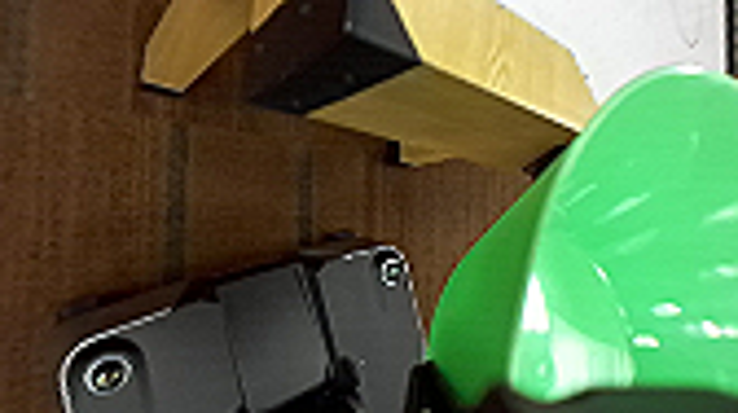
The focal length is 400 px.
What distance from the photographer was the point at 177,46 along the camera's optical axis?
2.130 feet

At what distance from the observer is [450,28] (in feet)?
0.829

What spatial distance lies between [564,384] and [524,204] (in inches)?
3.46

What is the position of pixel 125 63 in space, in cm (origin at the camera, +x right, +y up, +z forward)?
(-50.7, 29.8, 82.9)

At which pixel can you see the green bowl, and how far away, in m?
[617, 243], 0.167 m

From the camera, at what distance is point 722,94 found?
13.8cm

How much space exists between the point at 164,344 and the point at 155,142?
455 millimetres

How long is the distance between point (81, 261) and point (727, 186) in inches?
37.12

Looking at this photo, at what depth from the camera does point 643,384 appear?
167 mm

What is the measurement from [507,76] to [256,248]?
81.5 cm

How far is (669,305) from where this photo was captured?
0.542 feet

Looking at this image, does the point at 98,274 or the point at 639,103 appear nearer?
the point at 639,103

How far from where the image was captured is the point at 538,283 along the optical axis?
168 millimetres

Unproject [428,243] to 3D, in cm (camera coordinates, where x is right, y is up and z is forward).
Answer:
(20.2, -12.7, 135.0)

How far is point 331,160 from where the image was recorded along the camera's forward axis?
1123 mm

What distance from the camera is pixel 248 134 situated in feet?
3.218

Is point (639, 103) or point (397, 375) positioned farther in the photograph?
point (397, 375)

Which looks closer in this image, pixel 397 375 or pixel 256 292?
pixel 256 292
